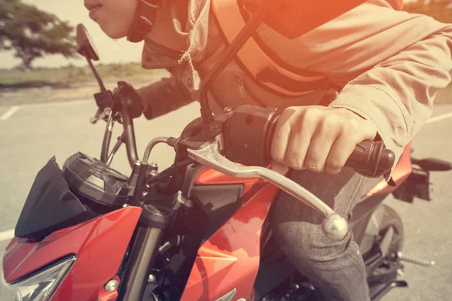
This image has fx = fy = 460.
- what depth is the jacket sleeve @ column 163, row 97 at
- 100.7 centimeters
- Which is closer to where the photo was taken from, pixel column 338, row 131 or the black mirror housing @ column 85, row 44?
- pixel column 338, row 131
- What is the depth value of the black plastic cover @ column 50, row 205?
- 65.1 centimeters
